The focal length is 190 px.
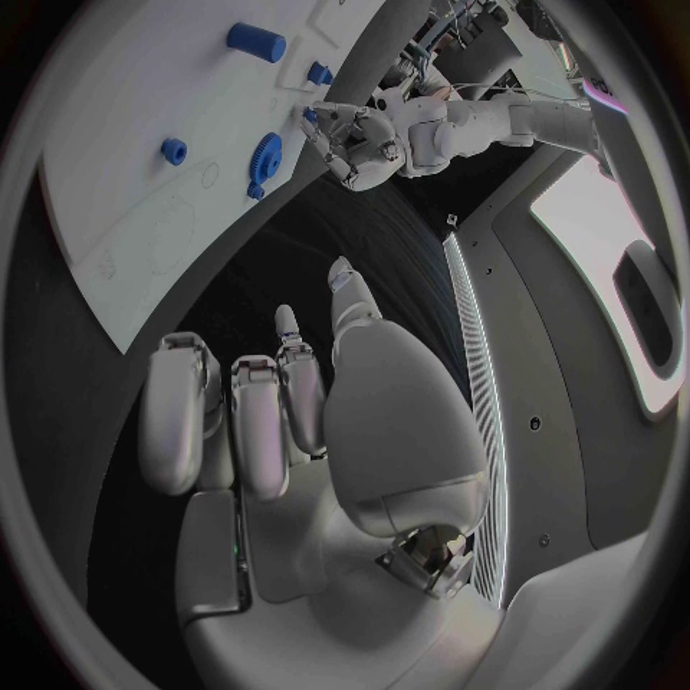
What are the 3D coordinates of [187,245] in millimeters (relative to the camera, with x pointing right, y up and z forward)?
(-172, 90, 169)

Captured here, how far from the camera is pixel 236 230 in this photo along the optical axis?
0.315 m

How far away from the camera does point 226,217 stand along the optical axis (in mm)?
221

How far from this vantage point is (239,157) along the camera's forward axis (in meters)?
0.166

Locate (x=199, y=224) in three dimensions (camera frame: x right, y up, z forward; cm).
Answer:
(-16.0, 10.9, 17.1)

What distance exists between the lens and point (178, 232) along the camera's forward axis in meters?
0.144

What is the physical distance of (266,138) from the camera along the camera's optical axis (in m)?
0.182

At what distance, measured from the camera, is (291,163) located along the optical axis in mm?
313

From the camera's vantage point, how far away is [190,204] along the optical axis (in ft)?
0.457

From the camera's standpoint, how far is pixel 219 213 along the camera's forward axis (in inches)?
7.81

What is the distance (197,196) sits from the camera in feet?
0.466
